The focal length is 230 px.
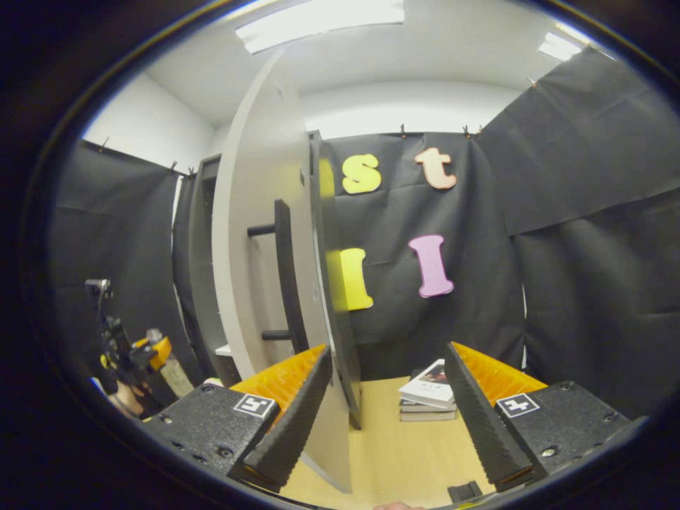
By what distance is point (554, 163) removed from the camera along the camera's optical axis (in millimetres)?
455

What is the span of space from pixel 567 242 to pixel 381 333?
81.5cm

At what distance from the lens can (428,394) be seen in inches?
18.26

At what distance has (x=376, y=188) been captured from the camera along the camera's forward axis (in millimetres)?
1001

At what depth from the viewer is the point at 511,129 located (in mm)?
625

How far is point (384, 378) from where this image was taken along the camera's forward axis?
830 millimetres

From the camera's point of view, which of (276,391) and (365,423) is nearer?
(276,391)

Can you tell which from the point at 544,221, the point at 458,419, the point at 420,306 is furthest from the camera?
the point at 420,306

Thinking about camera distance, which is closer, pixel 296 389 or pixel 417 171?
pixel 296 389

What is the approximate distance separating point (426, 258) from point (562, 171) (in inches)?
26.52

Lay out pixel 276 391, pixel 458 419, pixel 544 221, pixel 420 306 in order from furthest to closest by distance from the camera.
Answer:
1. pixel 420 306
2. pixel 544 221
3. pixel 458 419
4. pixel 276 391

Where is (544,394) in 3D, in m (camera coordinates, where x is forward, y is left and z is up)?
(0.045, -0.078, -0.066)

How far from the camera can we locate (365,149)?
1.054 m

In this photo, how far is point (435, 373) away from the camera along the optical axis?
0.565 m

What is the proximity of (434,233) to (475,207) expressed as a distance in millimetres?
241

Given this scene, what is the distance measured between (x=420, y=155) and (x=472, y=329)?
0.952 meters

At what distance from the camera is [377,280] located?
90.4cm

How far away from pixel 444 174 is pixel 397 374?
1.049 m

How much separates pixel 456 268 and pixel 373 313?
399 millimetres

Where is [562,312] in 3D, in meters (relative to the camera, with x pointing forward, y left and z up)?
(0.485, -0.768, -0.233)

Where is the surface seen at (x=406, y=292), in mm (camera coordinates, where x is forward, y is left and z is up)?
(864, -265, -170)

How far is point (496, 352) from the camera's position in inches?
28.29
